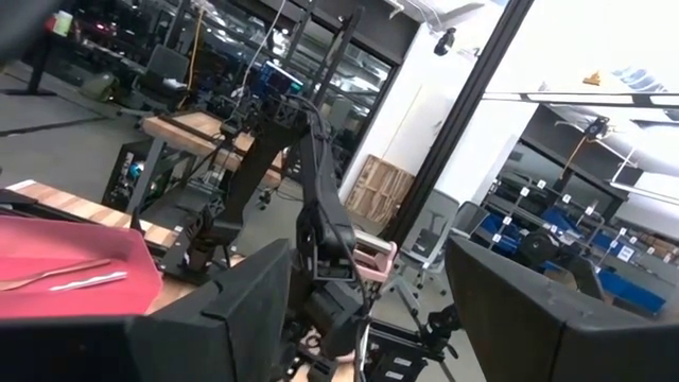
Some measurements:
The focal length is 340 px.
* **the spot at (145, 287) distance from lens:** 0.54 m
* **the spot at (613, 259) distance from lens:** 4.80 m
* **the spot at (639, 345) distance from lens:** 0.05 m
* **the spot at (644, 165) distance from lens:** 4.70 m
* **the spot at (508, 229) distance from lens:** 4.47 m
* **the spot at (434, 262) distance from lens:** 3.15 m
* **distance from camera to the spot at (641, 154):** 4.70 m
